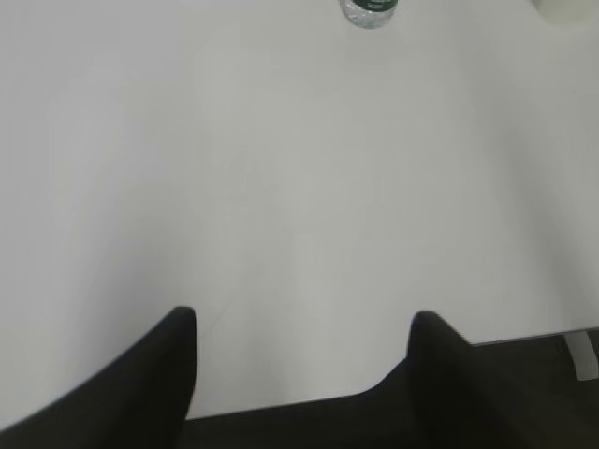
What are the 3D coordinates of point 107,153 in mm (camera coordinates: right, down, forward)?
(-177, -51, 426)

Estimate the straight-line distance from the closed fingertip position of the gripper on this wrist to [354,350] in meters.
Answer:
0.252

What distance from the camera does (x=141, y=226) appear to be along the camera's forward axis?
1.292 feet

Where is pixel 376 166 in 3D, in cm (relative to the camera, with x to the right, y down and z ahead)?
(7.4, -4.1, 43.9)

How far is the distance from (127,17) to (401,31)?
0.305 metres

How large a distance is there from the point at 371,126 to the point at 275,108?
9.8 centimetres

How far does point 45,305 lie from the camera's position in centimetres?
35.7

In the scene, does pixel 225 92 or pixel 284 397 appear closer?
pixel 284 397

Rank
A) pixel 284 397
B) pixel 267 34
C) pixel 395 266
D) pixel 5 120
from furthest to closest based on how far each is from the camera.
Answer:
pixel 267 34
pixel 5 120
pixel 395 266
pixel 284 397

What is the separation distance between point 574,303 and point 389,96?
0.256 meters

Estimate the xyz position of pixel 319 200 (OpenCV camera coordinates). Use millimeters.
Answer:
(18, -8, 417)

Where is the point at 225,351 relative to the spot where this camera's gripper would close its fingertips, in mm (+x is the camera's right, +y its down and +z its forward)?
(-59, 76, 229)

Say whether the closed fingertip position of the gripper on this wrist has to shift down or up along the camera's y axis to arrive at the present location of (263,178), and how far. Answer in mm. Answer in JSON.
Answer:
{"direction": "up", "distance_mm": 60}

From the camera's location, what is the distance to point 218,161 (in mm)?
430

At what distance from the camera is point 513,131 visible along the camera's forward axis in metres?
0.470

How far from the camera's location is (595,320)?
38.2cm

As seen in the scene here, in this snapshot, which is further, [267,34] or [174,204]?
[267,34]

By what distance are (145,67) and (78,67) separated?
66 mm

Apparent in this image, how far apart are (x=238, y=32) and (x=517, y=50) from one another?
1.033 feet

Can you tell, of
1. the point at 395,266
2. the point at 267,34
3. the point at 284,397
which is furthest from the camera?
the point at 267,34

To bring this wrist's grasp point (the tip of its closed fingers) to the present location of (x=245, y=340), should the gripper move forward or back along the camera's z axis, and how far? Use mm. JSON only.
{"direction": "forward", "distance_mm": 234}

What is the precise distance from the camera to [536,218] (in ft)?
1.391

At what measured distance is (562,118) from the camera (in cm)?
48.3

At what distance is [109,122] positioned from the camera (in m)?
0.443

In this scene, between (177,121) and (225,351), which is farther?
(177,121)

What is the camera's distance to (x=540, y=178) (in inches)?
17.52

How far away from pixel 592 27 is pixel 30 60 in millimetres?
632
